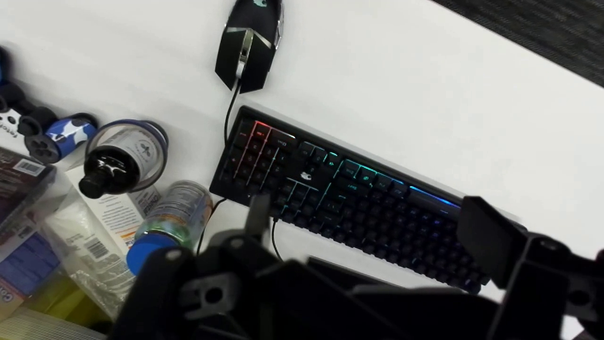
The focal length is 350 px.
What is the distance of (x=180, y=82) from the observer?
0.437m

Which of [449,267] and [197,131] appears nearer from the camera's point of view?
[197,131]

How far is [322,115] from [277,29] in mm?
121

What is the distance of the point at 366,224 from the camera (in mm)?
507

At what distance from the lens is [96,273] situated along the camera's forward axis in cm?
49.5

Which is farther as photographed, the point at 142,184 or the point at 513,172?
the point at 513,172

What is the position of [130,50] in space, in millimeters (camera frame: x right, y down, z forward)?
(-209, -145, 420)

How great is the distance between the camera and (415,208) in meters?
0.491

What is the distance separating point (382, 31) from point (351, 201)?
0.225m

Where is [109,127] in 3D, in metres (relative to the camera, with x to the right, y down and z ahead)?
(-0.224, -0.049, 0.401)

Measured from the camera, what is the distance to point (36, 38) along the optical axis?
0.417 m

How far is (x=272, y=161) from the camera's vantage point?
459 mm

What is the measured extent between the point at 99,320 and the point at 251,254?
66.0 centimetres

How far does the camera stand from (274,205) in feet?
1.619

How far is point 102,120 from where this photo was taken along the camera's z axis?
1.514 ft

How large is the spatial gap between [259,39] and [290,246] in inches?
12.67

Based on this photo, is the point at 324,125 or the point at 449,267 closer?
the point at 324,125
